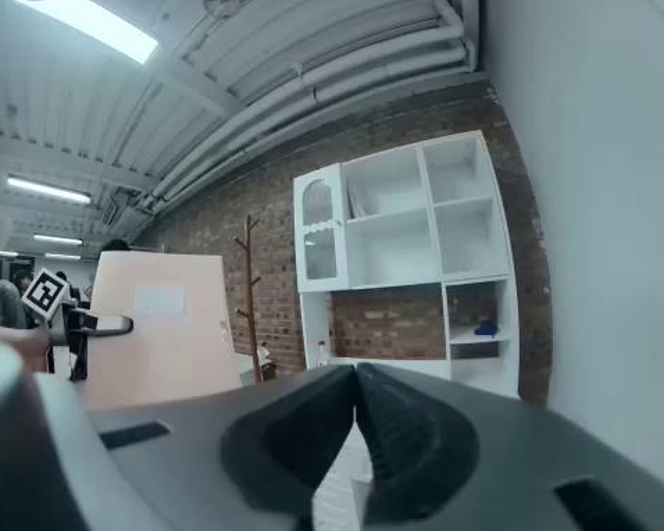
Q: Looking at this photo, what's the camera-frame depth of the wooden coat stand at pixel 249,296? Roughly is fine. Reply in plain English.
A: It's about 1.16 m away.
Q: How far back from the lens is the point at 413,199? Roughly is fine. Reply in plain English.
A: Roughly 1.08 m.
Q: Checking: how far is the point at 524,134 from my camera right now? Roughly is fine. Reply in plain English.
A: Roughly 0.75 m from the viewpoint.
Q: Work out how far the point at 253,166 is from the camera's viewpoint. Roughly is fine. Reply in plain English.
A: It's about 1.86 m away.
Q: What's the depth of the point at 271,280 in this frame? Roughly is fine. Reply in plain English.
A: About 1.65 m.
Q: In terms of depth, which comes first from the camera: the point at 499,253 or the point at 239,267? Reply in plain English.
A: The point at 499,253 sits closer.
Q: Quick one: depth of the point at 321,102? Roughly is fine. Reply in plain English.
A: Close to 1.22 m.
